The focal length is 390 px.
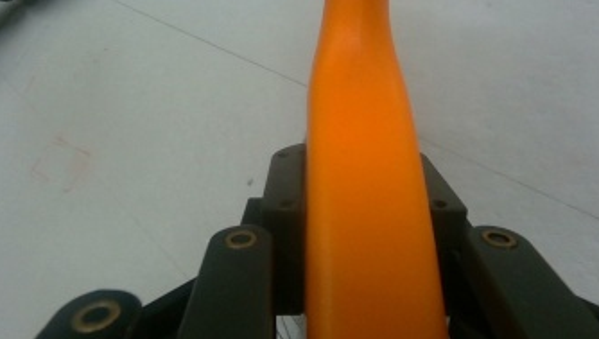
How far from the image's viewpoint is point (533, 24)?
0.441 feet

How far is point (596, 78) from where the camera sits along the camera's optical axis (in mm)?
119

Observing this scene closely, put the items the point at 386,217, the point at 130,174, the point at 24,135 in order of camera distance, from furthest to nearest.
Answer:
the point at 24,135
the point at 130,174
the point at 386,217

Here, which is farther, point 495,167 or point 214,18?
point 214,18

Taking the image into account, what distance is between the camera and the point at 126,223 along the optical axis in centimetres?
18.3

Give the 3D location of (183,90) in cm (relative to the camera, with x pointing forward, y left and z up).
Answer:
(20.2, 5.9, 4.1)

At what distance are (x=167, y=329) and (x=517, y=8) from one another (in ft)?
0.50

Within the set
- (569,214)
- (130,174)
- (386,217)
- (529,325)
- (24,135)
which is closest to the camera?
(529,325)

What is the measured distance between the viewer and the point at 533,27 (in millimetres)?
134

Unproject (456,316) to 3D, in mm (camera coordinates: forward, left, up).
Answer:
(75, -30, -28)

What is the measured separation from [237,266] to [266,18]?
0.16m

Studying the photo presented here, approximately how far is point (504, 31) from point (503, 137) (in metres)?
0.04

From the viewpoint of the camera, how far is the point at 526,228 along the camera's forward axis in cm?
11.3

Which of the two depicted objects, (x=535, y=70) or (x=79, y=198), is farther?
(x=79, y=198)

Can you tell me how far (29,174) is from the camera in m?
0.23

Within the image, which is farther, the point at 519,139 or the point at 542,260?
the point at 519,139

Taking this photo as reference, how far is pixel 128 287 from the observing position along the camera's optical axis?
0.17 meters

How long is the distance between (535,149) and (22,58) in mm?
341

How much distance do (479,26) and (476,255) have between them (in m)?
0.11

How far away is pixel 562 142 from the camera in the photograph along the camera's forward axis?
0.382ft

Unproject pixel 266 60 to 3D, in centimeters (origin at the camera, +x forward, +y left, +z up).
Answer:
(18.4, 1.6, 5.2)

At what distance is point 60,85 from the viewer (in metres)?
0.26

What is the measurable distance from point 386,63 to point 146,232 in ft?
0.43
